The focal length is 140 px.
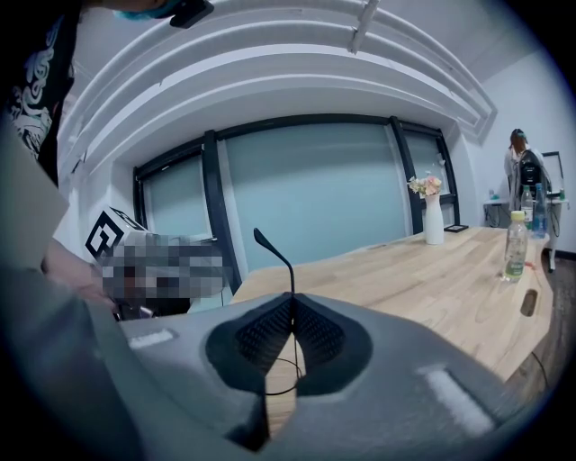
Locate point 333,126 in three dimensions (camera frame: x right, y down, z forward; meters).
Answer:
(0.372, -0.878, 1.002)

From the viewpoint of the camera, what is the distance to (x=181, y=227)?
101.9cm

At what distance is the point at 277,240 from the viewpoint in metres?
1.050

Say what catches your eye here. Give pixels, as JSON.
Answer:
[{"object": "person", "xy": [517, 144]}]

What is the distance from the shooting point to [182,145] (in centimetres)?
88.8

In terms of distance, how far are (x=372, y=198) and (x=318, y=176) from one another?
50.7 centimetres

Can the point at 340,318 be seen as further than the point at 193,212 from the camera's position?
No

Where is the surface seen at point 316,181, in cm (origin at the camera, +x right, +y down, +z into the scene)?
(20.1, -36.0, 102.9)

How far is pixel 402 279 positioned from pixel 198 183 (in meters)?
1.413

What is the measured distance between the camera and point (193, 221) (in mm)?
1023

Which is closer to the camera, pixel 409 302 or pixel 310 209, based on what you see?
pixel 409 302

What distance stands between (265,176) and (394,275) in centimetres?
99.9

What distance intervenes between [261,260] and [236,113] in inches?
44.32

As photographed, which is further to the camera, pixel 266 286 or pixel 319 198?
pixel 319 198

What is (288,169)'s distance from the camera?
1015 millimetres

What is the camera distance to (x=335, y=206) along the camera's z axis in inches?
41.25

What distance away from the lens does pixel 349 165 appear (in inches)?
40.56

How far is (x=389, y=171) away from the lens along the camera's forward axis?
3.435 feet
